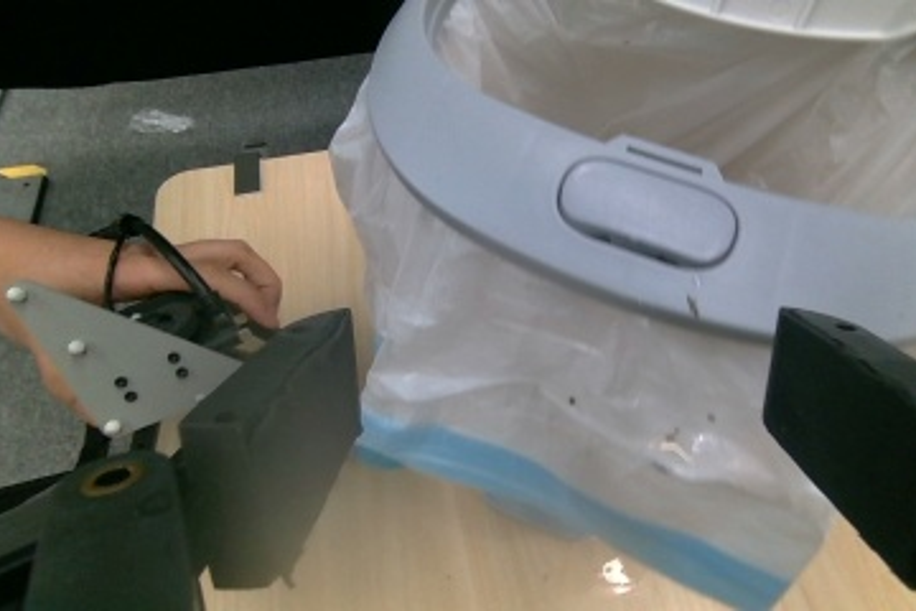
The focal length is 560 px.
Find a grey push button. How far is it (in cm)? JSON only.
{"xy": [662, 217], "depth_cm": 12.6}
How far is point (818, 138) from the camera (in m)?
0.260
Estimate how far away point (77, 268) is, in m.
0.272
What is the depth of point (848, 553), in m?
0.325
